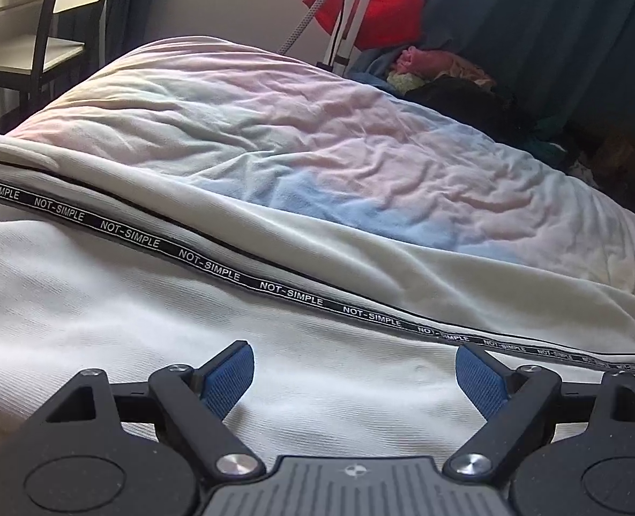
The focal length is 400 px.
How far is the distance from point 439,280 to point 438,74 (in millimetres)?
1280

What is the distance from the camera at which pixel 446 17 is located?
1.355 m

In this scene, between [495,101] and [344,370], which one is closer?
[344,370]

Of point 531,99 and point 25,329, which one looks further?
point 531,99

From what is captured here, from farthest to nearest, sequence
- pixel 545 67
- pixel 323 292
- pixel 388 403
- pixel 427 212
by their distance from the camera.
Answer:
pixel 545 67
pixel 427 212
pixel 323 292
pixel 388 403

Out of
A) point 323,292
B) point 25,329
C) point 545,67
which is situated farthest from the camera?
point 545,67

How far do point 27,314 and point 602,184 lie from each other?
1.744m

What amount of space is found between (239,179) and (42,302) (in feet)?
0.729

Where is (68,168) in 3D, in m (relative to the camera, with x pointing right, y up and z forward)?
(-0.169, 0.058, 0.224)

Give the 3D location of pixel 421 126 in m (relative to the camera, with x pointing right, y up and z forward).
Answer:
(0.170, 0.218, 0.614)

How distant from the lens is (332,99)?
546 mm

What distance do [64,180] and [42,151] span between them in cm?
3.2

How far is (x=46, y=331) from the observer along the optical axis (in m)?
0.159

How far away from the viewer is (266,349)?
222mm

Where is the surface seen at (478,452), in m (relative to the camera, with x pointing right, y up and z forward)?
(0.029, -0.036, 0.062)

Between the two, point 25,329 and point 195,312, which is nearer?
point 25,329

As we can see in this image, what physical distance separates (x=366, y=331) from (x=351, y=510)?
20.6 centimetres

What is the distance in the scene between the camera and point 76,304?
177 mm

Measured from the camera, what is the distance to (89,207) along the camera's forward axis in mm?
220

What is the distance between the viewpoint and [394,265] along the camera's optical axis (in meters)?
0.298

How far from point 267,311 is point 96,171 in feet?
0.489

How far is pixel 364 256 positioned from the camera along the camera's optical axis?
0.962 ft

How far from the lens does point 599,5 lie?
46.70 inches
